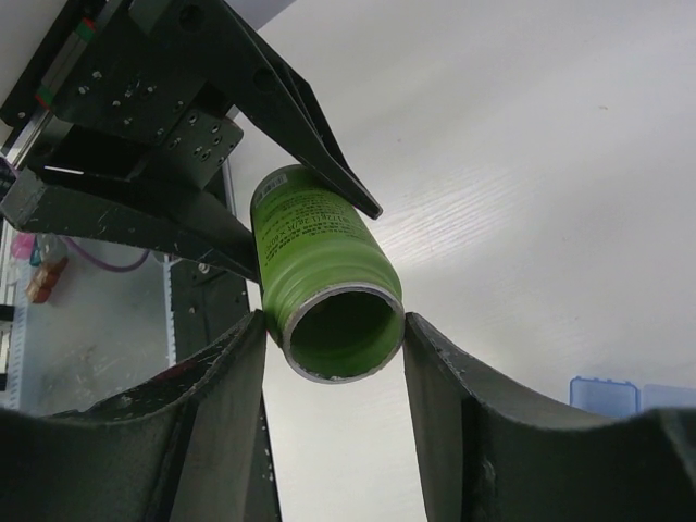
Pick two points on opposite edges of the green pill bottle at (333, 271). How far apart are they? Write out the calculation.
Actual size ~ 4.4 cm
Edge pixels: (261, 281), (391, 264)
Size in pixels = sqrt((391 - 261)**2 + (281 - 264)**2) = 131 px
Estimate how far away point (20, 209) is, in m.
0.135
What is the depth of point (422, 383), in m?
0.110
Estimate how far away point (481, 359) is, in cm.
33.6
